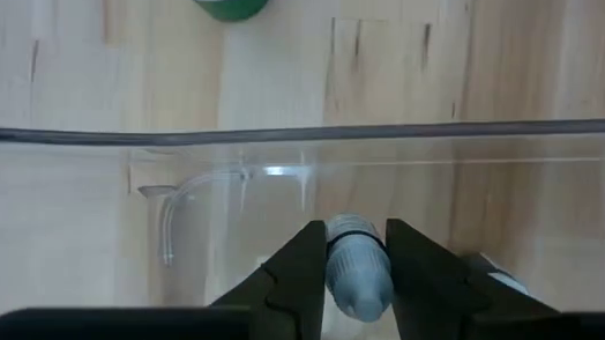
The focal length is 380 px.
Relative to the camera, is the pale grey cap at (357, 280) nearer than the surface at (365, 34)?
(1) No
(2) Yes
2
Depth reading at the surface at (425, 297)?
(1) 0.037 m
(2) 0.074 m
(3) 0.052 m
2
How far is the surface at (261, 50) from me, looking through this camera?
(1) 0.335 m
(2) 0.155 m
2
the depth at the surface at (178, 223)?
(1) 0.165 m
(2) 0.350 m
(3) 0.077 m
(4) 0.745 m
1
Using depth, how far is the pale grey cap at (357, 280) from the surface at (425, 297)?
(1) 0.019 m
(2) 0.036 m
1
